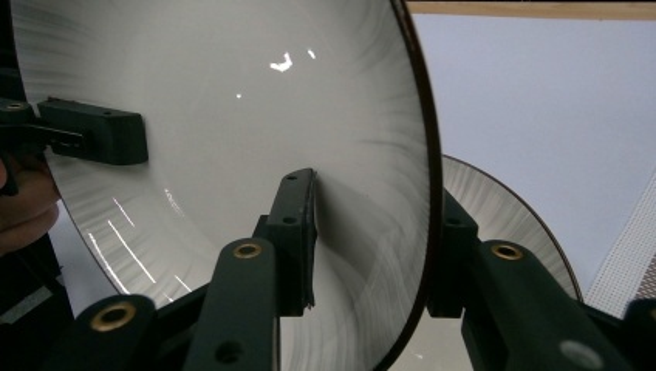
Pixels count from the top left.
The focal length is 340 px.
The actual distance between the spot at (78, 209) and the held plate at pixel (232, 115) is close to 0.098 metres.
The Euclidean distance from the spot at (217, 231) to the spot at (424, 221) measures 0.113 metres.
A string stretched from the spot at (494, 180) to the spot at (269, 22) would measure 0.123 metres.
